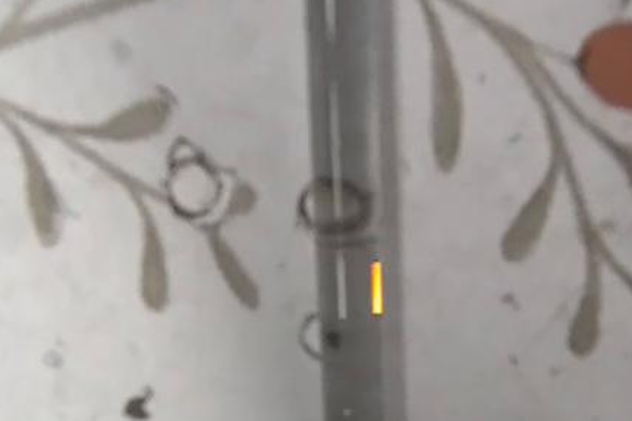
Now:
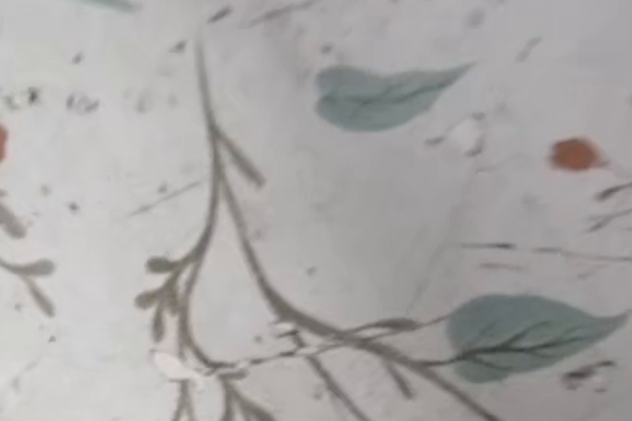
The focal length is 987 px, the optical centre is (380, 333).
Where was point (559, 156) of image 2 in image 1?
out of view
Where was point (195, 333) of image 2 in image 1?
out of view
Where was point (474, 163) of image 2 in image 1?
out of view
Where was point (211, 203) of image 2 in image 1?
out of view
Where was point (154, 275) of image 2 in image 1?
out of view
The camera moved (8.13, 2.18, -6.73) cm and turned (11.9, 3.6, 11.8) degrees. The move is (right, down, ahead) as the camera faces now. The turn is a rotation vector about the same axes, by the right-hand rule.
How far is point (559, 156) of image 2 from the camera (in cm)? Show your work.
Same point in image 1: out of view, so can't triangulate
Depth by eye ≈ 17.0 cm
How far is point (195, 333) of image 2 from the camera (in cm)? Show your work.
Same point in image 1: out of view, so can't triangulate
Depth by eye ≈ 16.6 cm
